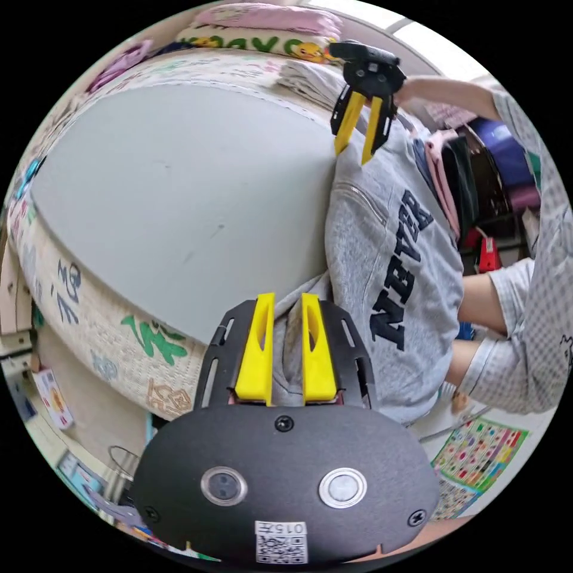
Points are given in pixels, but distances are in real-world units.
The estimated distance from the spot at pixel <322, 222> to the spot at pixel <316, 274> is 0.072 meters.
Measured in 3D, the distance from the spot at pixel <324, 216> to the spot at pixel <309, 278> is 0.093 meters.
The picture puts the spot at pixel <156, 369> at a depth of 0.158 meters.
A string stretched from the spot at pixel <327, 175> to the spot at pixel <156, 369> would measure 0.368 meters.
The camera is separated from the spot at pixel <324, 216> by 0.220 meters.
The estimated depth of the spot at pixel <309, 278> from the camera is 0.211 meters.
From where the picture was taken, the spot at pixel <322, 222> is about 0.214 meters away.
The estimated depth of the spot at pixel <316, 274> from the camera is 0.216 meters.
